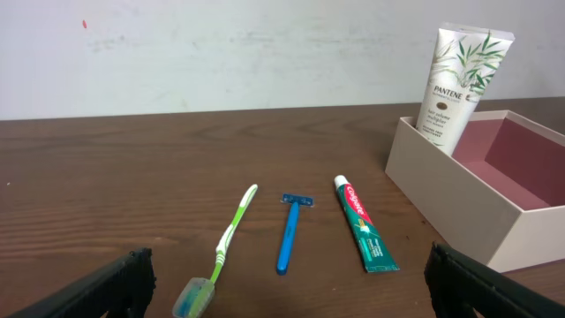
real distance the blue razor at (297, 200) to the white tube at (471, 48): 25 cm
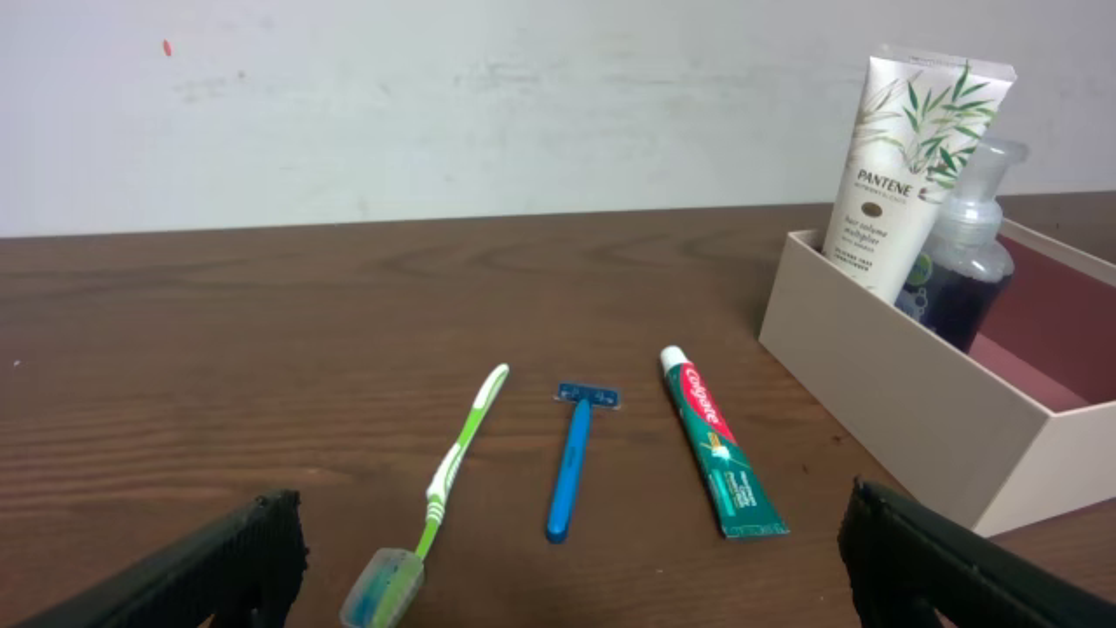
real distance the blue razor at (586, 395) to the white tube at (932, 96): 25 cm
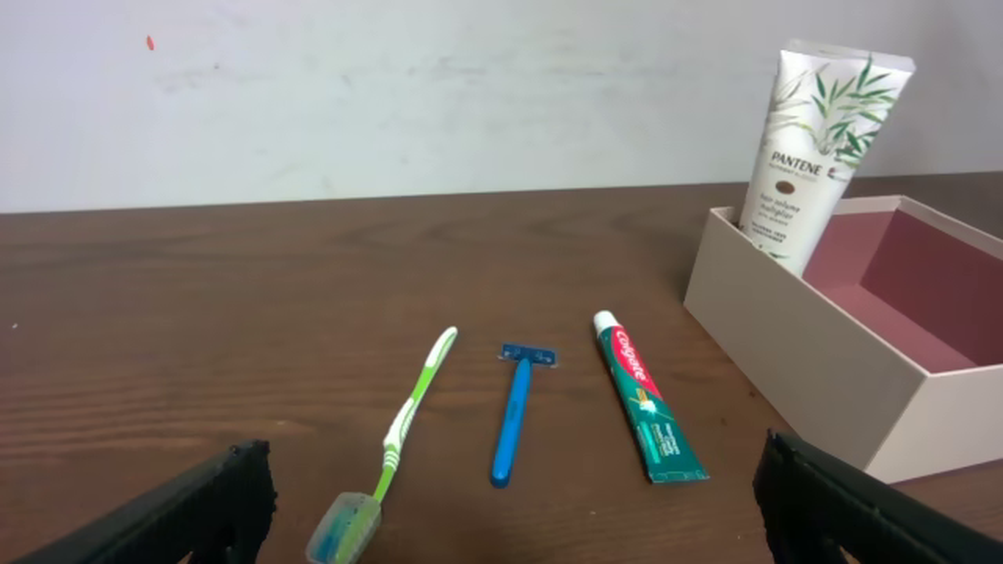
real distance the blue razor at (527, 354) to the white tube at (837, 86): 25 cm
